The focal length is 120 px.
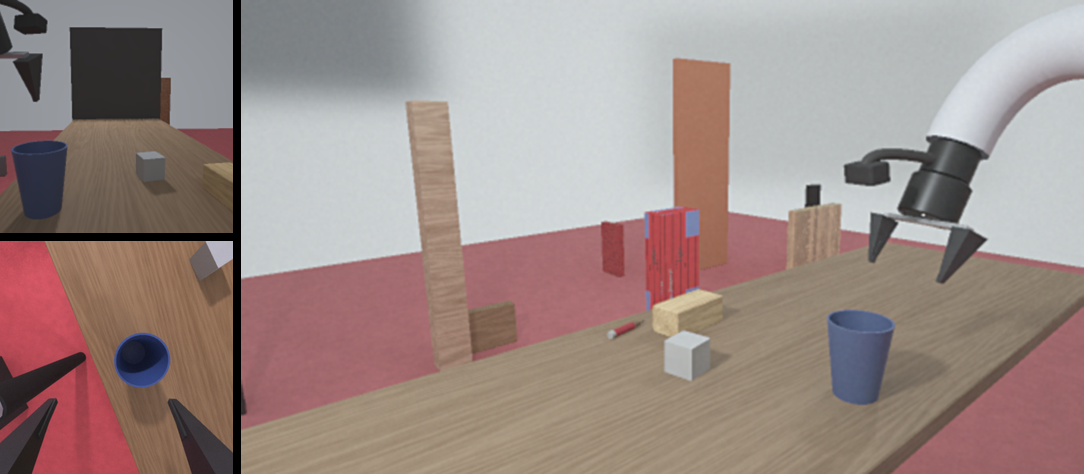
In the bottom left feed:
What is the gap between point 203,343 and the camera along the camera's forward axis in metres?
0.285

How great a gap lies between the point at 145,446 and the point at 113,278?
0.420 m

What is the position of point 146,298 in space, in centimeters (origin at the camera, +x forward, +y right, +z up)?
(27.1, 6.5, 13.0)

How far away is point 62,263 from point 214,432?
54.2 centimetres

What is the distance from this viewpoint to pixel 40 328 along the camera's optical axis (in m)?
1.014

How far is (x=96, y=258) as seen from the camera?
0.259 metres

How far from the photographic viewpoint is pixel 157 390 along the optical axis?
30.5 cm

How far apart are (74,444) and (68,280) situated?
4.597 feet

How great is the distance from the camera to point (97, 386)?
3.575 ft

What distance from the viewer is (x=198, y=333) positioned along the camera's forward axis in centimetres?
28.2

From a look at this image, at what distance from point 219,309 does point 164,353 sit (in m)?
0.198

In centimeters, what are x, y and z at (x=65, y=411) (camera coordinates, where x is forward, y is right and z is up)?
(113.2, -47.0, -49.8)

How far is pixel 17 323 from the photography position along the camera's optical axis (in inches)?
39.74

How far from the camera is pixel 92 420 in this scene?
1144mm

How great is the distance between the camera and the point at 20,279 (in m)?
0.956

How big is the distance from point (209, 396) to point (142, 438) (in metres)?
0.201

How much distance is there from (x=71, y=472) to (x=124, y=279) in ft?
5.624

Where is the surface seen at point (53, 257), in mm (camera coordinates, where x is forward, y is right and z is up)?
(260, -133, 211)
